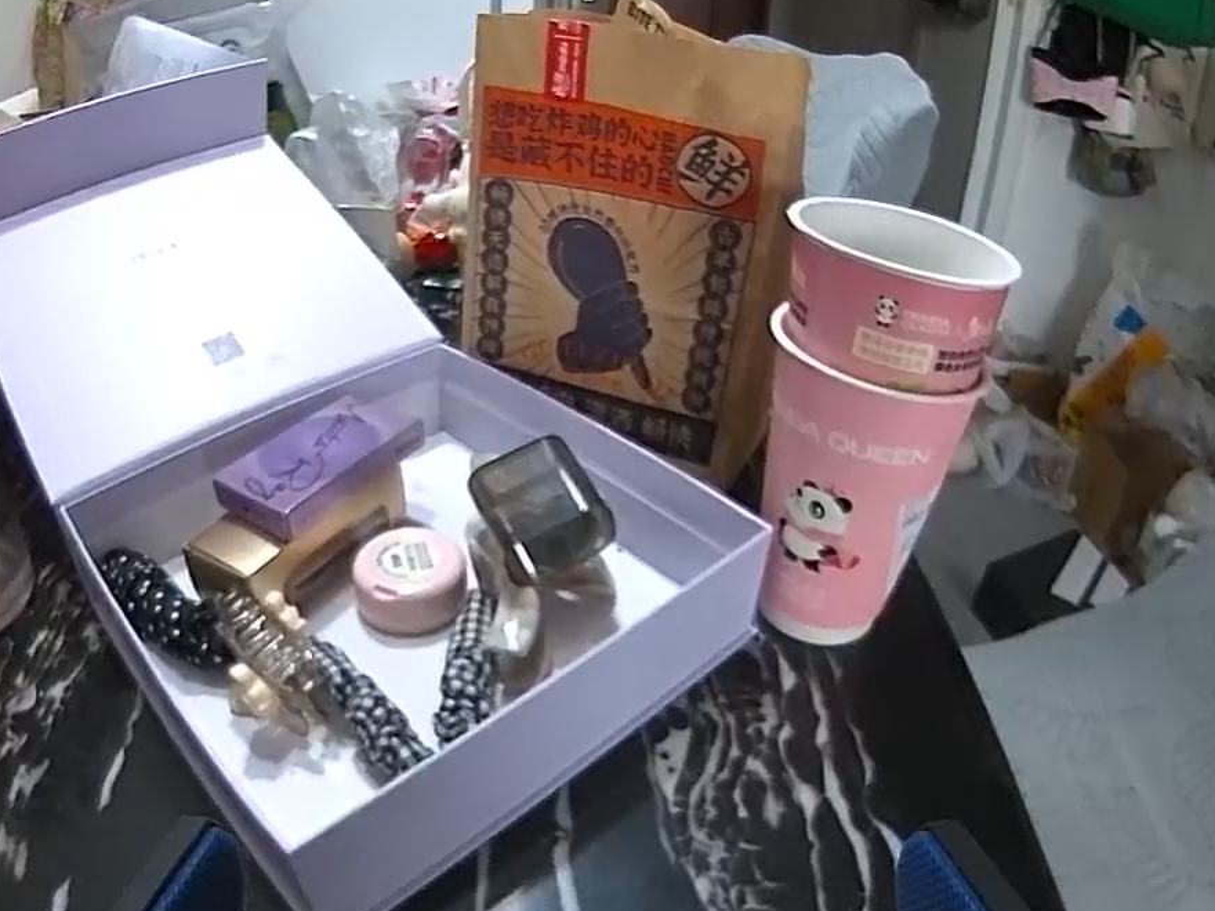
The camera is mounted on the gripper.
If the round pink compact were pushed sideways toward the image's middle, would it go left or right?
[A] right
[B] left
[A]

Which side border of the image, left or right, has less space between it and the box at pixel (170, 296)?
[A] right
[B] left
[B]

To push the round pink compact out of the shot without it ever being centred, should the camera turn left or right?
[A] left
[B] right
[B]

